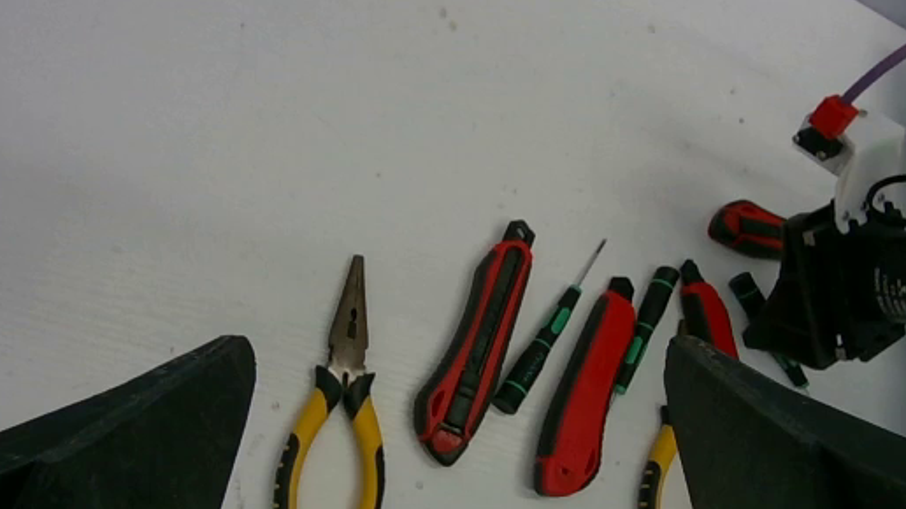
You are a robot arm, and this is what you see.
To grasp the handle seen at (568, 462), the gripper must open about 3 centimeters.
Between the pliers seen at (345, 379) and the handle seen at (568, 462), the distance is 14 centimeters.
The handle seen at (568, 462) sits 40 centimeters from the camera.
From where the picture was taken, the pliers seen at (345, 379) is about 37 centimeters away.
